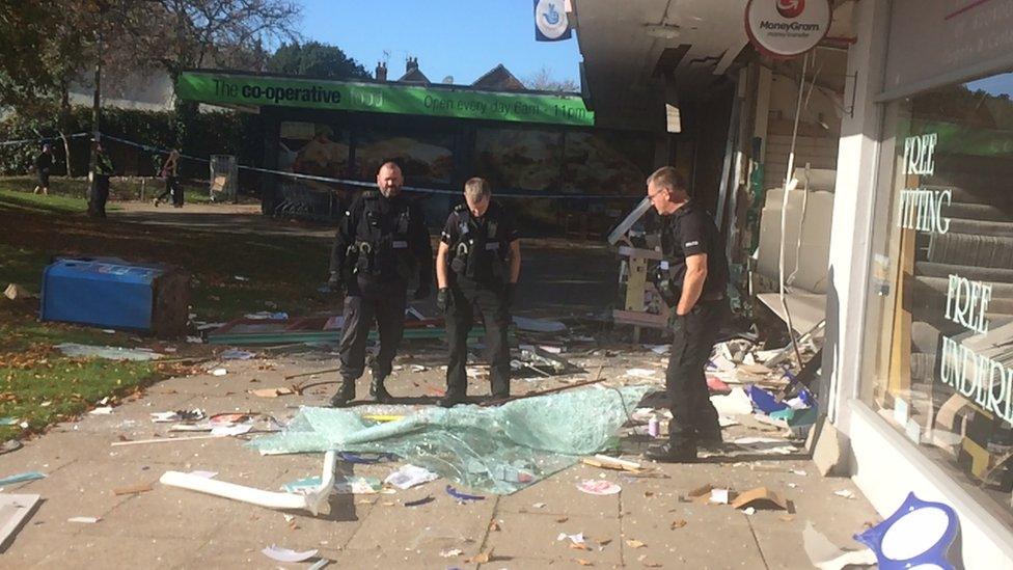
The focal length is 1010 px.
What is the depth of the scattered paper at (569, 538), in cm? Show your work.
Endpoints: (557, 538), (585, 538)
Physical size ≈ 14.8 cm
Size in pixels = 585 - 557 = 28 px
Depth = focal length × physical size / size in pixels = 1010 × 14.8 / 28 = 533.9 cm
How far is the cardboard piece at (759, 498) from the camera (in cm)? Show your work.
Endpoints: (730, 502), (788, 504)
Physical size ≈ 33.3 cm
Size in pixels = √((788 - 730)² + (504 - 502)²) = 58 px
Depth = focal length × physical size / size in pixels = 1010 × 33.3 / 58 = 579.9 cm
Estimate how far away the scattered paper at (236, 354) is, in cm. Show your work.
Endpoints: (220, 353), (255, 354)
Physical size ≈ 34.1 cm
Size in pixels = √((255 - 220)² + (354 - 353)²) = 35 px
Depth = focal length × physical size / size in pixels = 1010 × 34.1 / 35 = 984.0 cm
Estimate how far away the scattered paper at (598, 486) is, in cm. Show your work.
Endpoints: (576, 487), (621, 487)
Physical size ≈ 26.8 cm
Size in pixels = 621 - 576 = 45 px
Depth = focal length × physical size / size in pixels = 1010 × 26.8 / 45 = 601.5 cm
